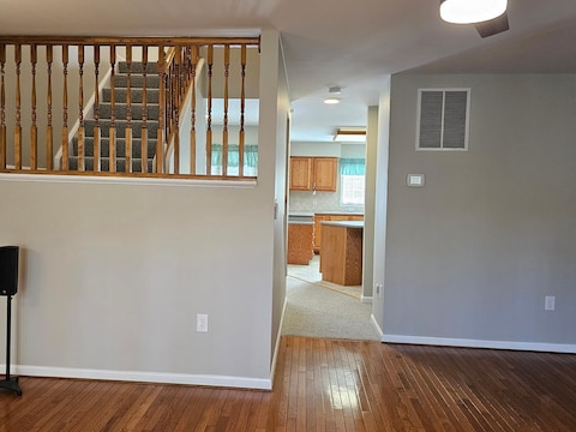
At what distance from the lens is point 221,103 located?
17.2 ft

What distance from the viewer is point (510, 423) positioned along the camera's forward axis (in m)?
2.59

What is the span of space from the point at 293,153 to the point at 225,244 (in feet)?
21.7

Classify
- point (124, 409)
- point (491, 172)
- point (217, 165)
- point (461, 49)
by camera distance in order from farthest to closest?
1. point (217, 165)
2. point (491, 172)
3. point (461, 49)
4. point (124, 409)

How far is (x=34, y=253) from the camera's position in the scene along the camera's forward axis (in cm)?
282

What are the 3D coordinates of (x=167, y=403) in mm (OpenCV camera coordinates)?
(-722, 1122, 2591)

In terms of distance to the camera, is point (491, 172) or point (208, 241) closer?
point (208, 241)

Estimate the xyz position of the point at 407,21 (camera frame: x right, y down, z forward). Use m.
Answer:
(0.68, -1.13, 2.61)

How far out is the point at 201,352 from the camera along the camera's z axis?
9.46 feet

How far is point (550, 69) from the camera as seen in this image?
3599 mm

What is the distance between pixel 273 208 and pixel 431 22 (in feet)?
4.69

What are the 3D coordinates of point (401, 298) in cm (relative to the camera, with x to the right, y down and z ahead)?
(97, 71, 389)

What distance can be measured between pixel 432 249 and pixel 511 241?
2.07 feet

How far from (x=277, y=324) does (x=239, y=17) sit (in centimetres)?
233

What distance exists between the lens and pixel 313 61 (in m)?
3.43

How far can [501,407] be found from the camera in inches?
109

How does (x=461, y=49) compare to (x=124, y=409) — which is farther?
(x=461, y=49)

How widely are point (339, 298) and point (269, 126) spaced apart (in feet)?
10.4

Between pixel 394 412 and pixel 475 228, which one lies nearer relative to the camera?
pixel 394 412

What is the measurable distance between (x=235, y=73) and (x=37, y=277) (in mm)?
2915

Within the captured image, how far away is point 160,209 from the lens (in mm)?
2829

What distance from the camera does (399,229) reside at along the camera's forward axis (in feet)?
12.7

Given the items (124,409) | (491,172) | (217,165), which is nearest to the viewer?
(124,409)
